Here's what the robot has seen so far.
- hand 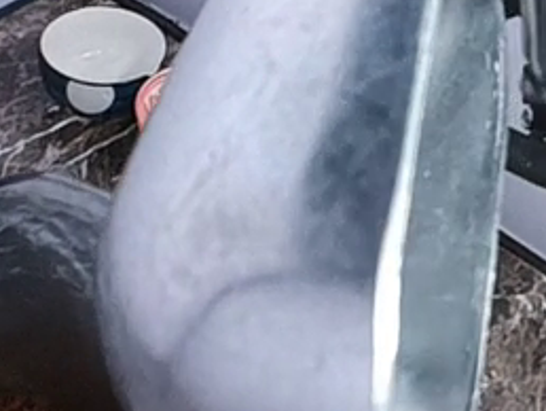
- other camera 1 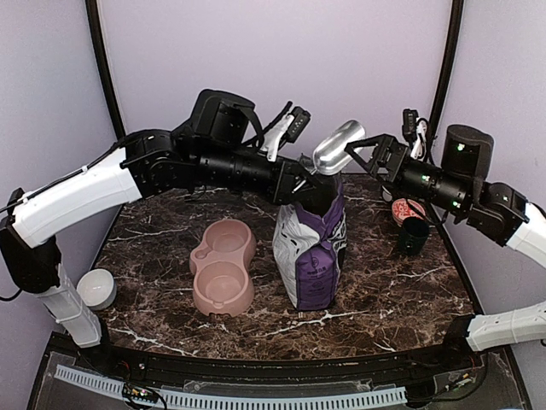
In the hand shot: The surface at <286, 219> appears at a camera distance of 6.0 centimeters.
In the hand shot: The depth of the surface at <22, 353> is 29.0 centimeters.
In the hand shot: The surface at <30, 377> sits 31.8 centimeters from the camera.
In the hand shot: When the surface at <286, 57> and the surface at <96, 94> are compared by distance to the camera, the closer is the surface at <286, 57>.
